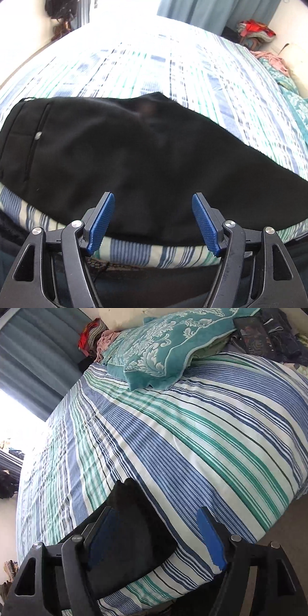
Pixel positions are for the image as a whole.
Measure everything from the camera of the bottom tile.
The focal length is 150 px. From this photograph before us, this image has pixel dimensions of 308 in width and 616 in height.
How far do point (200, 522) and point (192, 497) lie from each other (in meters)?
0.067

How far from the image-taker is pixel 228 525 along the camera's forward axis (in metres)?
0.136

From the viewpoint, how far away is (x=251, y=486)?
0.133 meters

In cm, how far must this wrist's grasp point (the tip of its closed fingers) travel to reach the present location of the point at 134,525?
6.0

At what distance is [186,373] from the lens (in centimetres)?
29.2

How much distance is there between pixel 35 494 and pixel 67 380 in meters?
1.885

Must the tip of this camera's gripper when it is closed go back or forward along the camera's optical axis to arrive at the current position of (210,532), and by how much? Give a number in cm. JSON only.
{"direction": "back", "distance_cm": 4.6}

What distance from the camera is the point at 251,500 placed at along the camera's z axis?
0.428 feet

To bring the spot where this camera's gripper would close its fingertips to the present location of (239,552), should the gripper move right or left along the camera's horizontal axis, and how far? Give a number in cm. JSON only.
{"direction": "right", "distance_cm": 4.3}

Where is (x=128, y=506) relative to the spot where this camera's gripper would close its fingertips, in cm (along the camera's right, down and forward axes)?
(-3.4, 1.5, 5.6)

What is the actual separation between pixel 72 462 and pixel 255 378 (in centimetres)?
53.5

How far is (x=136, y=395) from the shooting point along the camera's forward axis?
0.371 m

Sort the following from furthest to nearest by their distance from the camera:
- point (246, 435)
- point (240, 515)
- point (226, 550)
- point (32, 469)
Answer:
point (32, 469)
point (246, 435)
point (240, 515)
point (226, 550)

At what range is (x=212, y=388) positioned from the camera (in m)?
0.216

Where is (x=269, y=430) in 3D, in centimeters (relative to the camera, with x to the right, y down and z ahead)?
(14.3, -4.1, 13.6)

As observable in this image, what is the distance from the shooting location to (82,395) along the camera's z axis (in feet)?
2.541

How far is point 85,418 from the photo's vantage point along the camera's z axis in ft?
1.794

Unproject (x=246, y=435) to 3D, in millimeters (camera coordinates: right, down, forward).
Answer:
(116, -35, 154)

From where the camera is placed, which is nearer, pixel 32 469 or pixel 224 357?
pixel 224 357

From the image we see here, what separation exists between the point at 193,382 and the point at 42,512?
0.648m

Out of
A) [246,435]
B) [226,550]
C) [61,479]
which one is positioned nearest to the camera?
[226,550]

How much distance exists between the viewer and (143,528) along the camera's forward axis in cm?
16.2

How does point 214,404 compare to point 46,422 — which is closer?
point 214,404

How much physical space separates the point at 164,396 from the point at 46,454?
81.4 centimetres

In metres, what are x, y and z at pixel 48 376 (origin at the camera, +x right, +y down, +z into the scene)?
(-1.563, -1.304, 1.454)

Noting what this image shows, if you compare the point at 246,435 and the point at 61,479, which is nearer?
the point at 246,435

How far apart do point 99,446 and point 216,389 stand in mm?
302
